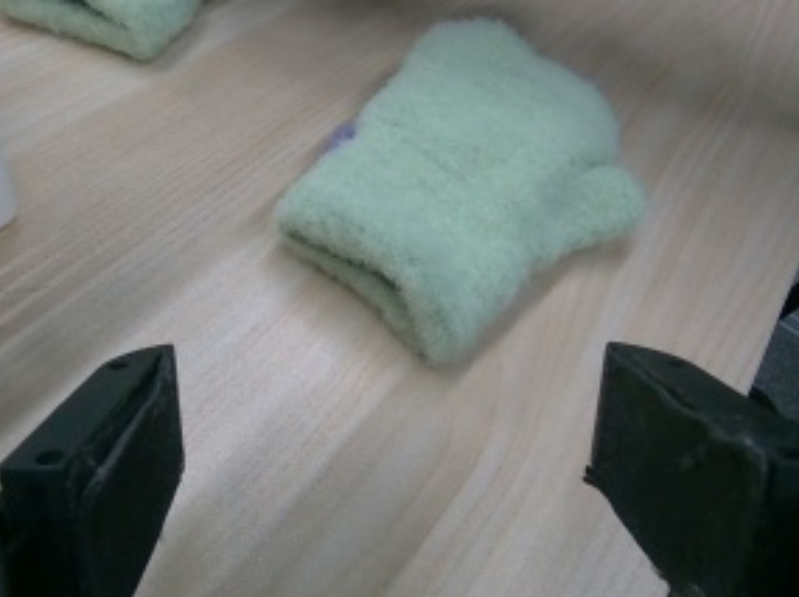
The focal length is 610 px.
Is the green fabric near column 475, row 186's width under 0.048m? no
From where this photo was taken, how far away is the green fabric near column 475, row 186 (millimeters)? 160mm
